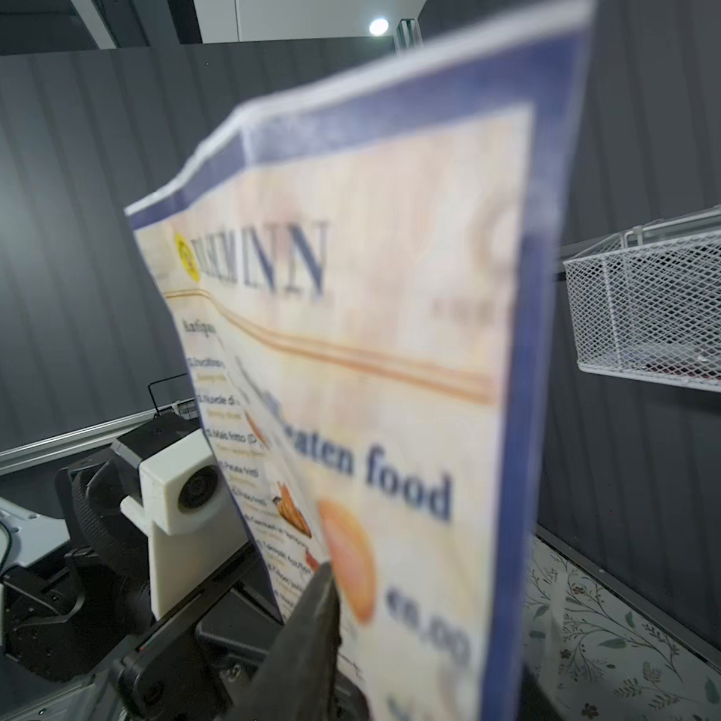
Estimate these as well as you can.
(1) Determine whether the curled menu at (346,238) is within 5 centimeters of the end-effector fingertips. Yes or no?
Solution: No
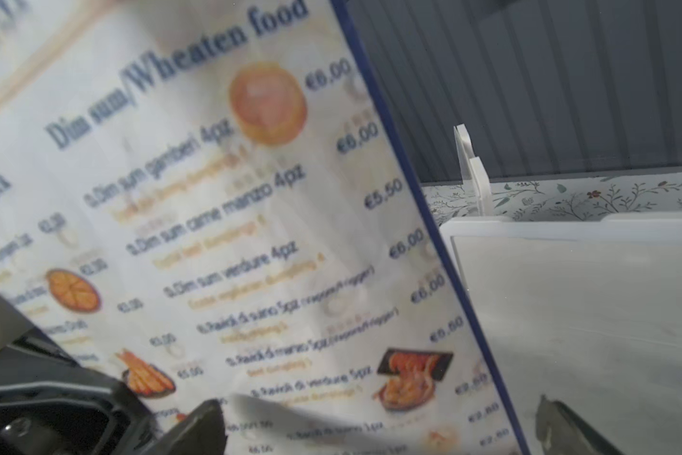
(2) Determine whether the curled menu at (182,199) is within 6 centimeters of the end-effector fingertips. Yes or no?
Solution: No
